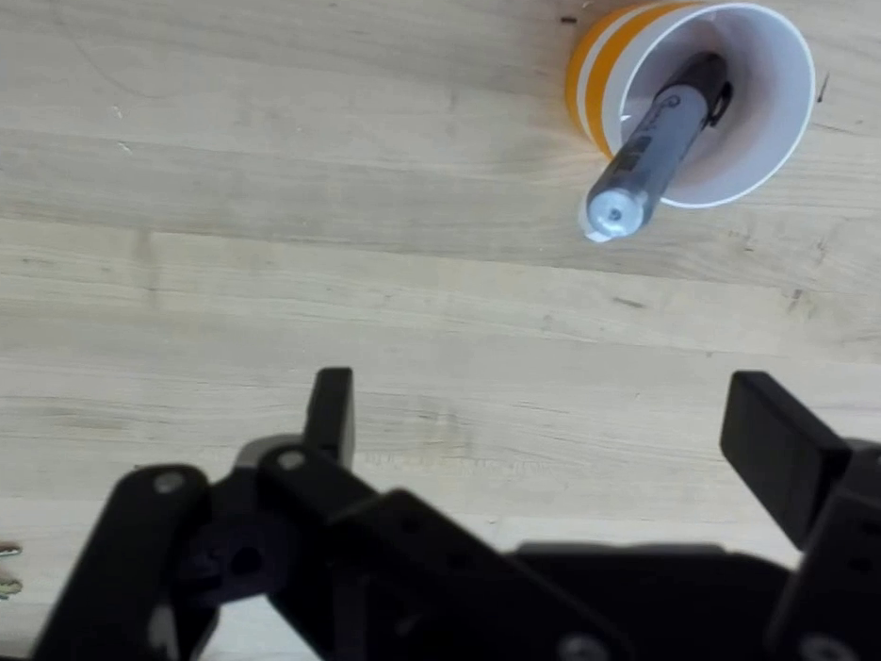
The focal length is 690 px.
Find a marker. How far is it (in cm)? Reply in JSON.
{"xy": [645, 156], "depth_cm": 22.4}
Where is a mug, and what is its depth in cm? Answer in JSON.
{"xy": [762, 156], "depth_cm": 26.9}
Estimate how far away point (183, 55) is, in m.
0.302
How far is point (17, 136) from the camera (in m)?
0.311
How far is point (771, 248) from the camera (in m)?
0.369
